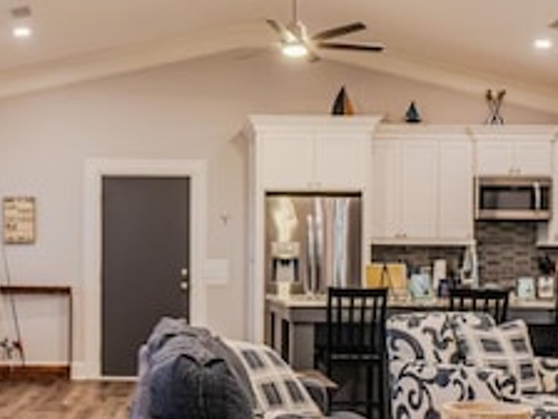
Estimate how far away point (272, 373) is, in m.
3.391
